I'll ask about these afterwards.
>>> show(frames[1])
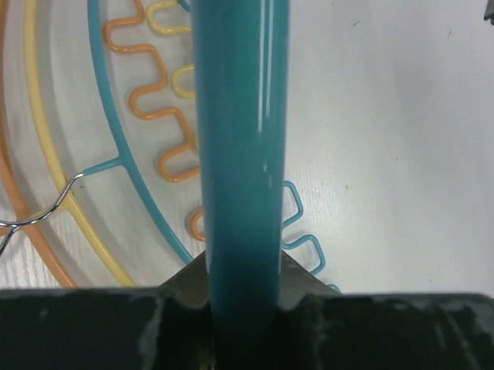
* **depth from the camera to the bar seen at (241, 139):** 5.5 cm.
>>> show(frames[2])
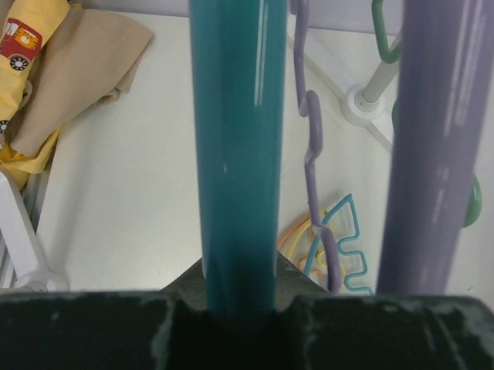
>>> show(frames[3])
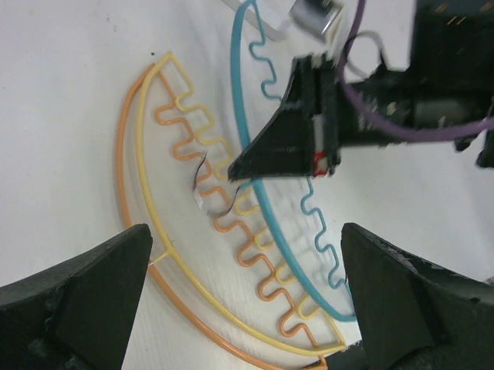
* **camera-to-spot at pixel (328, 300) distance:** 40.9 cm.
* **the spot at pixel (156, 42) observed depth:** 41.8 cm.
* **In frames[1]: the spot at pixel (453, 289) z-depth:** 35.2 cm.
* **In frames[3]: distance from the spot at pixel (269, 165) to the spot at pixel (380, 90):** 10.9 cm.
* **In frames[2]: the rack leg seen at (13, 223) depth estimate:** 43.5 cm.
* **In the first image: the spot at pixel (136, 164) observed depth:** 22.7 cm.
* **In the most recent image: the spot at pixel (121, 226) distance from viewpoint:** 34.7 cm.
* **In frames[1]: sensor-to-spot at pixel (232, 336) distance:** 6.6 cm.
